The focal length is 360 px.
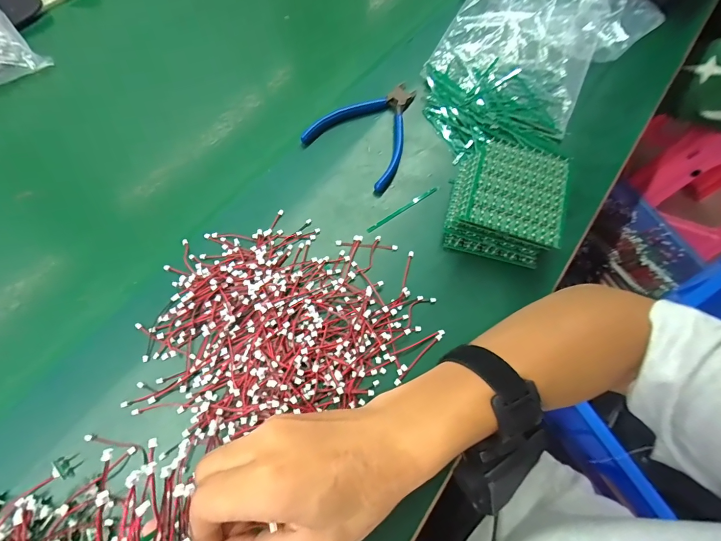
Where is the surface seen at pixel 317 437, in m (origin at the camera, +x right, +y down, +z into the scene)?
(-0.022, 0.086, 0.186)

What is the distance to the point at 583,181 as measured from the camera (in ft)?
1.300

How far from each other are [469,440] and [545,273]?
0.197 m

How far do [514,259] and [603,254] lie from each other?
637mm

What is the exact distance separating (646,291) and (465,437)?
832 mm

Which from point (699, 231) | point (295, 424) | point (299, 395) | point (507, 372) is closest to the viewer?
point (295, 424)

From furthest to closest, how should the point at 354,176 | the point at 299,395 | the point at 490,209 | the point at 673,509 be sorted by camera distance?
the point at 673,509
the point at 354,176
the point at 490,209
the point at 299,395

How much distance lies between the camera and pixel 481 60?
43.6cm

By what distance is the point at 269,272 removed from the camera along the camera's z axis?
317 mm

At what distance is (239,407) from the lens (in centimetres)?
27.1

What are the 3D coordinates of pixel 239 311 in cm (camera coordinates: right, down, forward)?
(-10.1, 3.4, 29.9)

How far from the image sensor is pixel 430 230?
350 millimetres

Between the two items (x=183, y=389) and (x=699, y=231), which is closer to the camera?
(x=183, y=389)

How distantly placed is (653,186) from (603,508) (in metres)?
1.267

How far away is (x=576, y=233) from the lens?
0.359m

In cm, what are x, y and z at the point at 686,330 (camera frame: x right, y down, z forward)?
(22.3, 4.1, 24.5)

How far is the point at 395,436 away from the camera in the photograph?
0.200m

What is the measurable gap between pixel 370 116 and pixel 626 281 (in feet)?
2.468

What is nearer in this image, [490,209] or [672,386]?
[672,386]

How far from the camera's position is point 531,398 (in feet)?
0.736

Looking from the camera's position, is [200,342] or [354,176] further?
[354,176]

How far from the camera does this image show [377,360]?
0.300 meters

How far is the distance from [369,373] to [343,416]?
0.089 m
